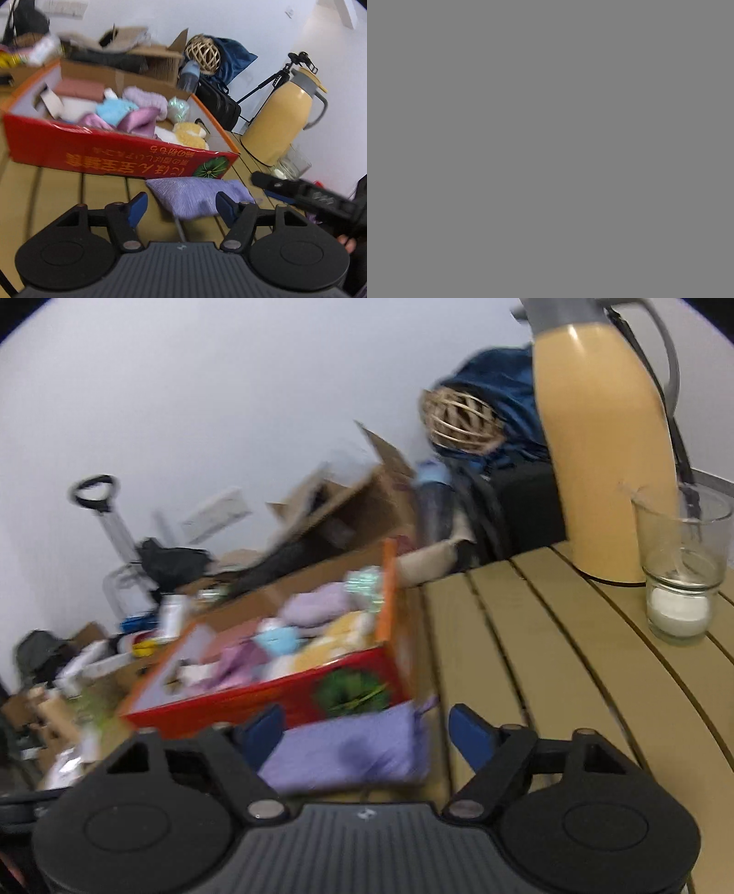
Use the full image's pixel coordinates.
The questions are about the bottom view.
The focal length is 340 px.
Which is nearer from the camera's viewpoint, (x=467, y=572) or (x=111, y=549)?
(x=467, y=572)

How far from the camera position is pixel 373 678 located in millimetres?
229

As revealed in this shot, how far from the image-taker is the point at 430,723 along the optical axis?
24.0 cm

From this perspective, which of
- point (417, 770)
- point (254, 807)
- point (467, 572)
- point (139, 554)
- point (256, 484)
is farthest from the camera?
point (256, 484)

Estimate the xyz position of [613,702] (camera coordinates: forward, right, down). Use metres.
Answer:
(0.181, 0.164, 0.049)

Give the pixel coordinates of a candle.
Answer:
[680,592]

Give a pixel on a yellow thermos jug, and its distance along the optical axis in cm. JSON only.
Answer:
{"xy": [606, 449], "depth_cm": 20.2}

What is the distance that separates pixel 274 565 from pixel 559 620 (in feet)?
1.312

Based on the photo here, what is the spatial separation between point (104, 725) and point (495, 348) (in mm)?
1155

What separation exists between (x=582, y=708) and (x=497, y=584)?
0.648 feet

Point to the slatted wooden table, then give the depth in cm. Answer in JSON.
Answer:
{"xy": [527, 647], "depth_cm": 26.0}

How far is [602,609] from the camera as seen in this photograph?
0.251 metres

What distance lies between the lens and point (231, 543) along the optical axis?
39.91 inches

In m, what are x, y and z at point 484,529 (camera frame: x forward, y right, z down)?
(0.398, 0.146, -0.125)

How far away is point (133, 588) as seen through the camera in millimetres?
1114

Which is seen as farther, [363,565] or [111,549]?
[111,549]

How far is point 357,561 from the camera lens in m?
0.423

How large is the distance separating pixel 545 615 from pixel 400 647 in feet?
0.467

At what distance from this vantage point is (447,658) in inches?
11.54

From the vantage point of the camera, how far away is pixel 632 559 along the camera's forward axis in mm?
238
